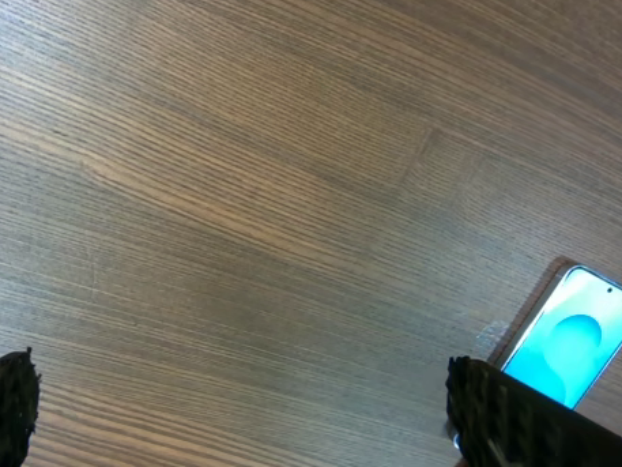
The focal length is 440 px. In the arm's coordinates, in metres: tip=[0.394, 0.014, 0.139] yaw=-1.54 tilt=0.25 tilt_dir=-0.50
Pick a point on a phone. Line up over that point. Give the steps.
Phone: at (587, 315)
Going straight down, the gripper lands at: (213, 219)
Error right in the image ≈ 0.240 m
Error up in the image ≈ -0.067 m
Image right, in the arm's axes = (cos(yaw), sin(yaw)) = (cos(-1.54), sin(-1.54)) = (0.031, -1.000)
Image up, in the arm's axes = (-sin(yaw), cos(yaw)) = (1.000, 0.031)
Move = error right × image right + error up × image up = 0.240 × (0.031, -1.000) + (-0.067) × (1.000, 0.031) = (-0.060, -0.242) m
Goal = tip + move = (0.394, 0.014) + (-0.060, -0.242) = (0.334, -0.228) m
Length of the move = √((-0.060)² + (-0.242)²) = 0.249 m
Lined up before moving (within 0.02 m)? 0.249 ≥ 0.02, so no
